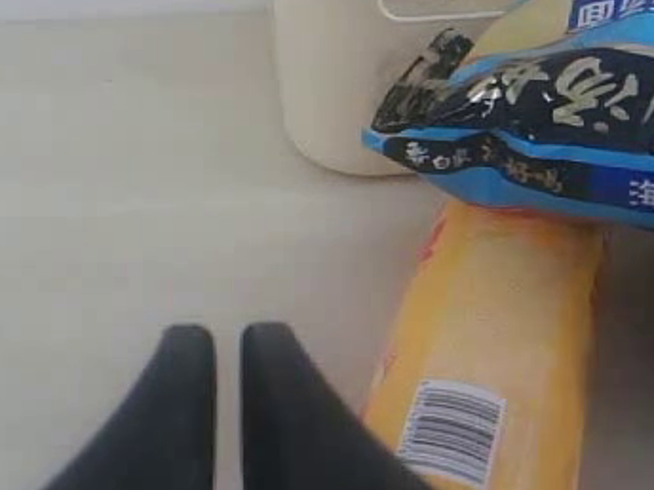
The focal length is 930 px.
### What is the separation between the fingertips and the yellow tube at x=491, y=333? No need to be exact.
7 inches

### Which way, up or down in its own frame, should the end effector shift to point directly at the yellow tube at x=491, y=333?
down

